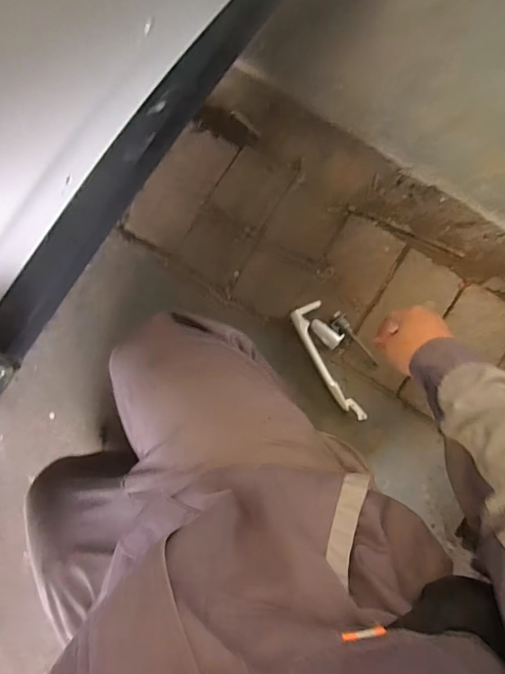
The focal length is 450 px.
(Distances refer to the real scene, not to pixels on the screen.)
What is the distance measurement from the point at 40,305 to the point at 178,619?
35.7 cm

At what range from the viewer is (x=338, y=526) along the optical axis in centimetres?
35.4

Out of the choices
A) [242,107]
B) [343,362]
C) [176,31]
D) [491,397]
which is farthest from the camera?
[242,107]

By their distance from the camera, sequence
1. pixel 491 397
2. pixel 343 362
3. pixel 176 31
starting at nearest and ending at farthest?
pixel 491 397
pixel 176 31
pixel 343 362

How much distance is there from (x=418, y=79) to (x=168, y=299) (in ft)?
1.923

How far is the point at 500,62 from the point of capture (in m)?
0.800

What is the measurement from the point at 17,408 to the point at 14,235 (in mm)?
484

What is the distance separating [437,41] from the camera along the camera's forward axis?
2.650 ft

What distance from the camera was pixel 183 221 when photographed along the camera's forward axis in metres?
0.820

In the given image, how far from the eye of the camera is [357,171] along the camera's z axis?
0.816 m

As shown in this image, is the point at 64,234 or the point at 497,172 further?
the point at 497,172

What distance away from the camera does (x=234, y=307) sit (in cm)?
79.4

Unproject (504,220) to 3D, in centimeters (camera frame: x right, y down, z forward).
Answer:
(42.8, -19.7, 75.9)

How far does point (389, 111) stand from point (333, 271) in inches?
11.87

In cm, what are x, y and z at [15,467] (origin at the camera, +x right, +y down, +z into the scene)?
(-42.0, 23.3, 79.2)

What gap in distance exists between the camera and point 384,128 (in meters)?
0.808

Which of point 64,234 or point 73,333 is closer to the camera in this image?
point 64,234

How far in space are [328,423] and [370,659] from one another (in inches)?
23.19

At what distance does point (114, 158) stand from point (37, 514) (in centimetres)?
46.9

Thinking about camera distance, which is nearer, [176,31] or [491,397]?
[491,397]

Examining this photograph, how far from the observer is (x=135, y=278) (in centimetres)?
80.3

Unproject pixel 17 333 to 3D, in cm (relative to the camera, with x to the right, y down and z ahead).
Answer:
(-24.4, -0.3, 47.3)

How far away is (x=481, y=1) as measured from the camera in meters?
0.805
